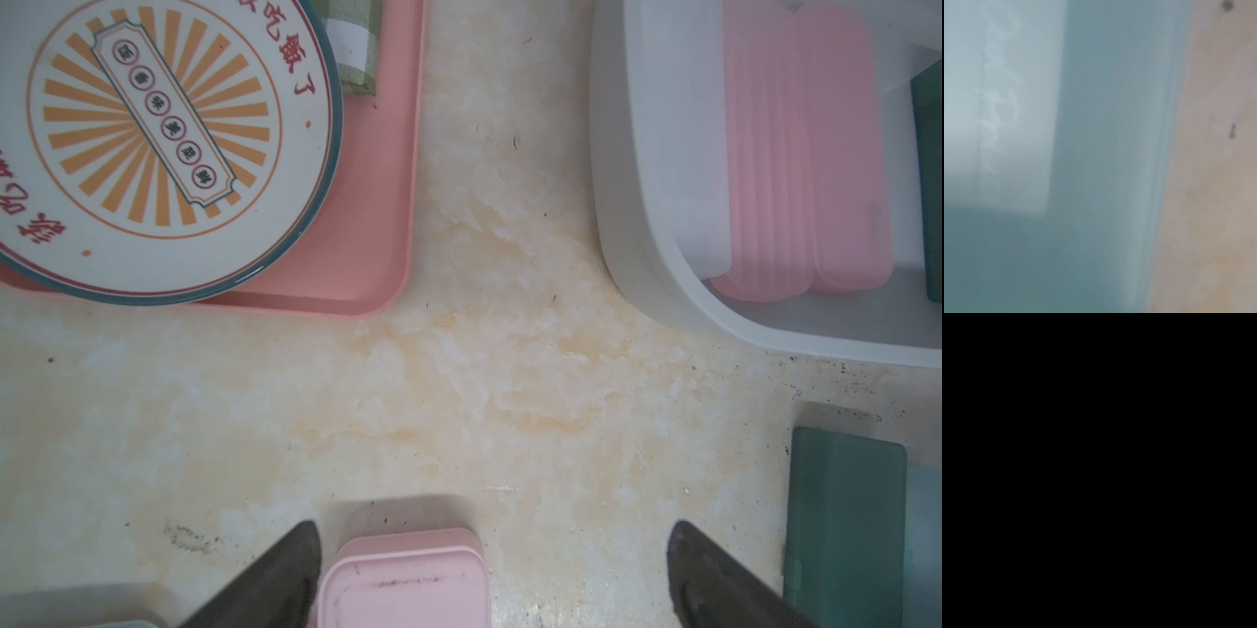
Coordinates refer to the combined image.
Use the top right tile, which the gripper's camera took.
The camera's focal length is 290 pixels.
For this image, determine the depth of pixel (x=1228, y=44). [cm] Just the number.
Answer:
10
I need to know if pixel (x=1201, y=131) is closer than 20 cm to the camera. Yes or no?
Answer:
yes
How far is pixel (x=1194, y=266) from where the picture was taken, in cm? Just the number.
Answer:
11
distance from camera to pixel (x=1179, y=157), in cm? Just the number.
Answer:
10
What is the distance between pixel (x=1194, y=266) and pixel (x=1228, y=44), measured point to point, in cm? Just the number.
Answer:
7
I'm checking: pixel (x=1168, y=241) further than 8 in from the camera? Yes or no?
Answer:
no
